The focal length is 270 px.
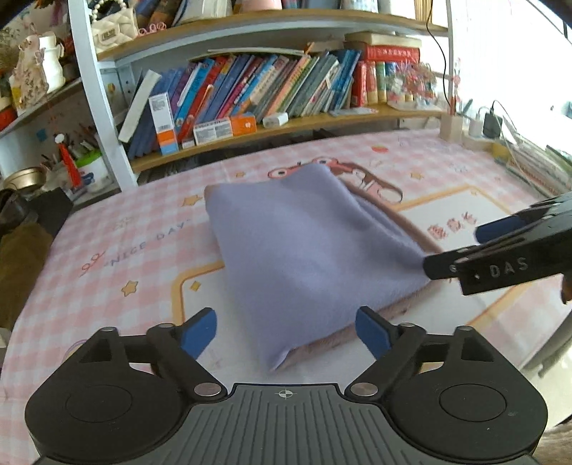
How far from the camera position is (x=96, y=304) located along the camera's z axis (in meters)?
0.28

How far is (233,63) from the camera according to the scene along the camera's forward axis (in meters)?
0.52

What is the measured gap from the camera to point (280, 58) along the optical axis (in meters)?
0.55

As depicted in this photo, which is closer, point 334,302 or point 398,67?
point 334,302

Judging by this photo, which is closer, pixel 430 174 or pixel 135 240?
pixel 135 240

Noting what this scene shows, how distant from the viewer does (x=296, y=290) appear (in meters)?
0.21

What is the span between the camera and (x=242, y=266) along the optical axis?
24.5 cm

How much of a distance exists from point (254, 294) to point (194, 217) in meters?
0.23

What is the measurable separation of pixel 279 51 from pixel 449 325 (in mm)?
609

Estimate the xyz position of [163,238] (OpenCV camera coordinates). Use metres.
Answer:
(-0.184, -0.012, 0.369)

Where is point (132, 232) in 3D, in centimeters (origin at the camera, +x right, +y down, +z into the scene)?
(-25.9, -2.4, 39.6)

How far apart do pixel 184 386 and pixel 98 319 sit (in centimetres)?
29.2

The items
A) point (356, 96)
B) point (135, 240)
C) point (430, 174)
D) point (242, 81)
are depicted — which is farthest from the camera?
point (356, 96)

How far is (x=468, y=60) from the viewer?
20.84 inches

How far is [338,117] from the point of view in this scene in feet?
2.04

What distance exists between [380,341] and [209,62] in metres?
0.65

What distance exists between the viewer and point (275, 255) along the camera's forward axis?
24.0 cm

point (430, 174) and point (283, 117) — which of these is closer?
point (430, 174)

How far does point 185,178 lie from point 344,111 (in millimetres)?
443

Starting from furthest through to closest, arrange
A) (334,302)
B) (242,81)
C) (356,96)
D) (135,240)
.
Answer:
(356,96)
(242,81)
(135,240)
(334,302)

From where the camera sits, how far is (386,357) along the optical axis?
74mm

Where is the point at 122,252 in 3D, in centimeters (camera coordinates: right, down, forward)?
(-25.5, 0.9, 35.8)

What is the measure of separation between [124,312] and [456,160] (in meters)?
0.66
